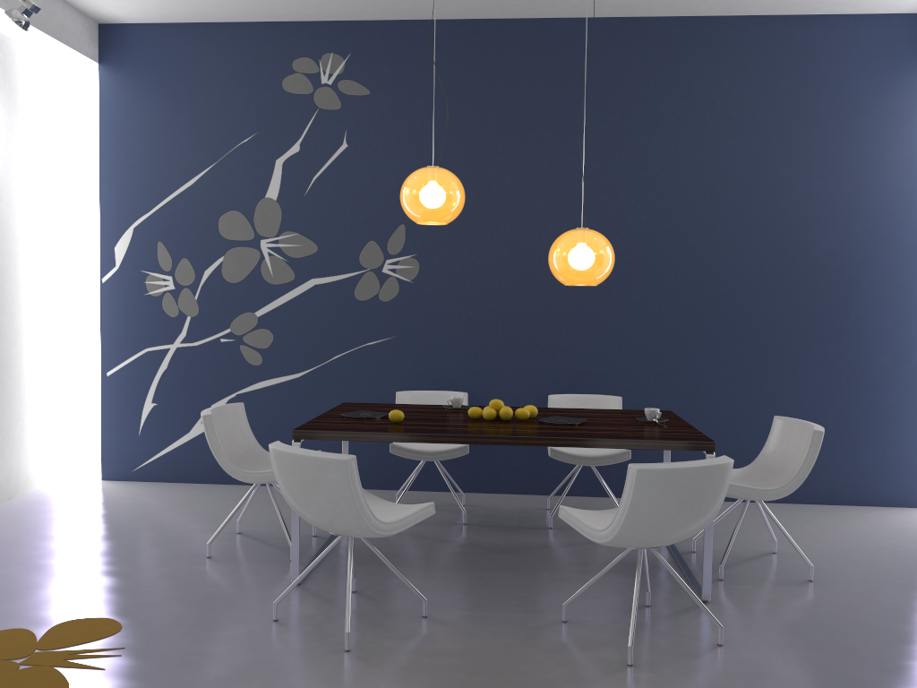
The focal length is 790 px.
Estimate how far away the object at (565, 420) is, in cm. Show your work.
Edge pixels: (540, 419), (584, 422)
Physical size: about 23.9 cm
Apparent size = sqrt((584 - 540)^2 + (422 - 419)^2) = 44 px
Distance = focal length * physical size / apparent size = 790 * 23.9 / 44 = 429.1 cm
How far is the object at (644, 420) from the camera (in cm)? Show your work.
Edge pixels: (636, 419), (667, 422)
Physical size: about 16.9 cm
Apparent size = sqrt((667 - 636)^2 + (422 - 419)^2) = 31 px
Distance = focal length * physical size / apparent size = 790 * 16.9 / 31 = 430.7 cm
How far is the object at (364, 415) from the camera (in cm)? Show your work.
Edge pixels: (341, 415), (387, 414)
Physical size: about 25.7 cm
Apparent size = sqrt((387 - 341)^2 + (415 - 414)^2) = 46 px
Distance = focal length * physical size / apparent size = 790 * 25.7 / 46 = 441.4 cm
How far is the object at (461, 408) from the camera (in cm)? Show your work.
Edge pixels: (443, 407), (475, 407)
Physical size: about 19.7 cm
Apparent size = 475 - 443 = 32 px
Distance = focal length * physical size / apparent size = 790 * 19.7 / 32 = 486.3 cm
